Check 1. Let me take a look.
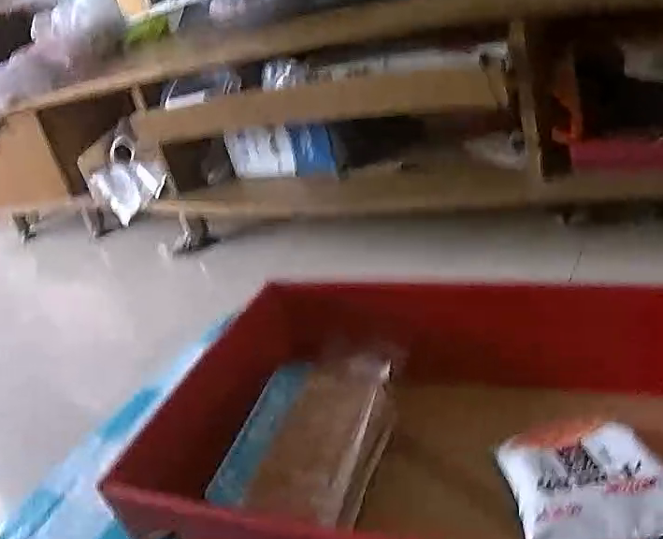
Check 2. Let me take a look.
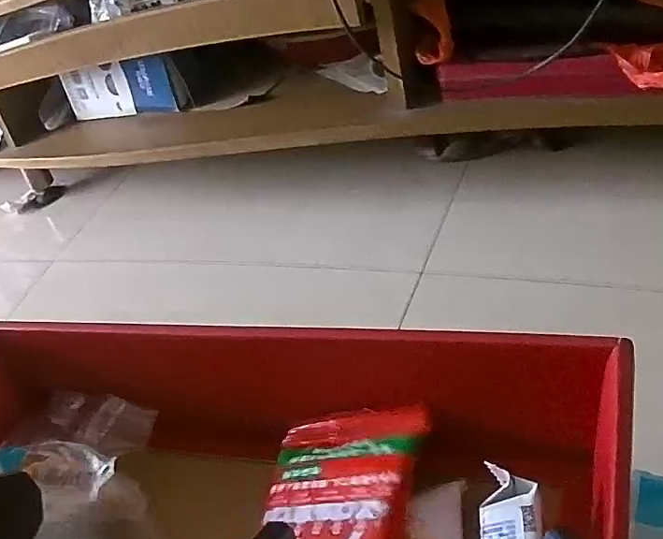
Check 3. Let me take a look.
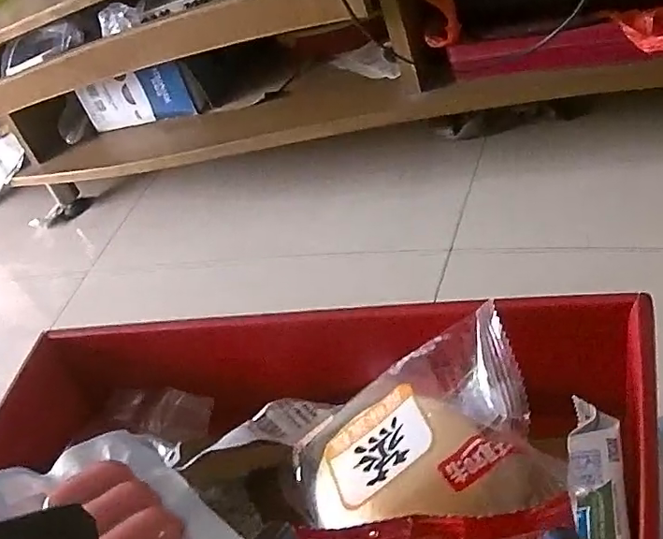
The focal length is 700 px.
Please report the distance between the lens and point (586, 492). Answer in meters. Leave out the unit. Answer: 0.182
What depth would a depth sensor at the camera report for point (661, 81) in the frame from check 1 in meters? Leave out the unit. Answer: 0.852
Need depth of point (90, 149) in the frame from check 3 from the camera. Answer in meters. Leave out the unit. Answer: 1.109
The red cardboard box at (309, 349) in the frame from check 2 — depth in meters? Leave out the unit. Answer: 0.248
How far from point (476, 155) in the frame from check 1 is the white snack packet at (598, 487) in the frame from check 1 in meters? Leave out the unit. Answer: 0.882
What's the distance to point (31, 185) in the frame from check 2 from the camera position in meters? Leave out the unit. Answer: 1.171
